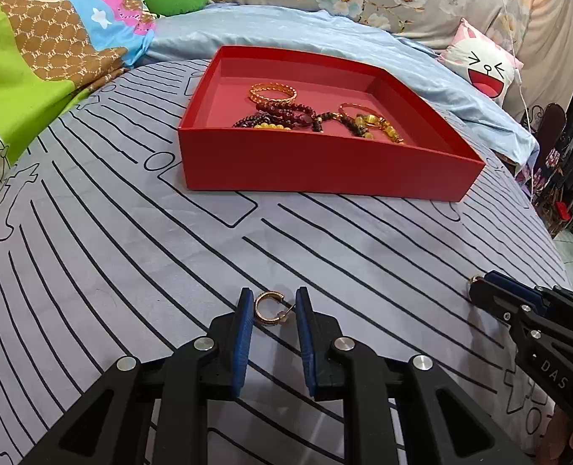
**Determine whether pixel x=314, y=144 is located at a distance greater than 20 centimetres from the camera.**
No.

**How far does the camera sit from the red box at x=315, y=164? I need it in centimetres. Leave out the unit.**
15.9

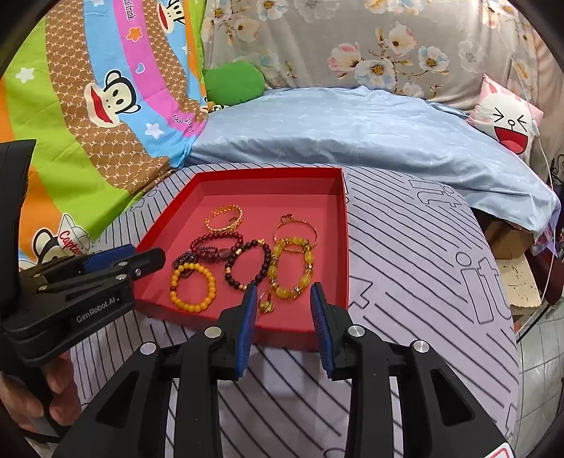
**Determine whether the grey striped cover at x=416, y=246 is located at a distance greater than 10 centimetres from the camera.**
Yes.

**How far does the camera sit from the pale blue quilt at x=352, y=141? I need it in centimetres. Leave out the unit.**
42.8

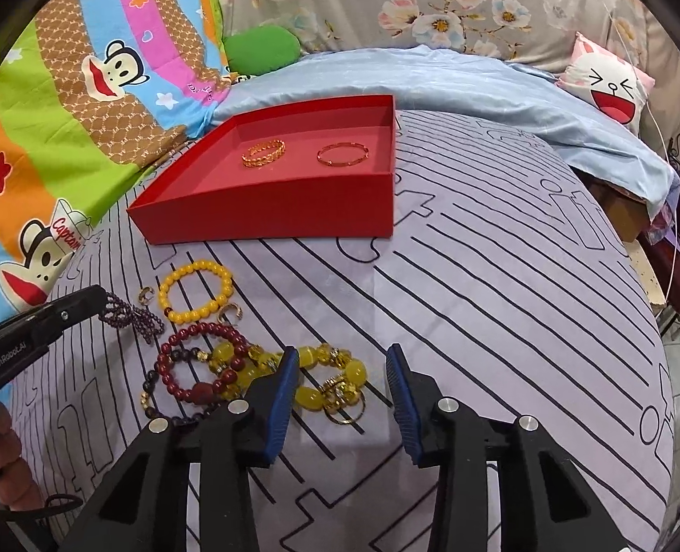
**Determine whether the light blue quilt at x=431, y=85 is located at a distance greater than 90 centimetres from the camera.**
No.

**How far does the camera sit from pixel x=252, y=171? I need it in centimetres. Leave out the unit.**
29.5

